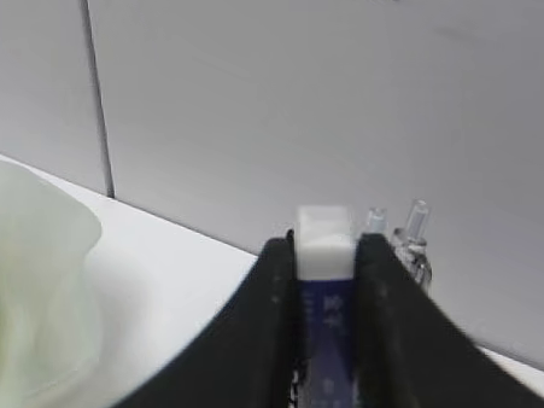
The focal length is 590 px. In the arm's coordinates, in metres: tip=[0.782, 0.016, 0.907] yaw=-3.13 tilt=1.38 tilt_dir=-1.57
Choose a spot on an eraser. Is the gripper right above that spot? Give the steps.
Eraser: at (327, 309)
Where the gripper would land: (327, 285)
Offset right in the picture ~ 0.000 m
Offset up in the picture ~ -0.009 m
Picture right, in the arm's axes = (cos(yaw), sin(yaw)) = (cos(-3.13), sin(-3.13)) = (-1.000, -0.012)
Picture up, in the arm's axes = (-sin(yaw), cos(yaw)) = (0.012, -1.000)
Move = offset right * picture right + offset up * picture up = 0.000 * (-1.000, -0.012) + (-0.009) * (0.012, -1.000) = (0.000, 0.009) m
Goal = tip + move = (0.782, 0.016) + (0.000, 0.009) = (0.782, 0.025) m
Distance to move = sqrt(0.000**2 + 0.009**2) = 0.009 m
Lined up (within 0.02 m)? 0.009 < 0.02, so yes
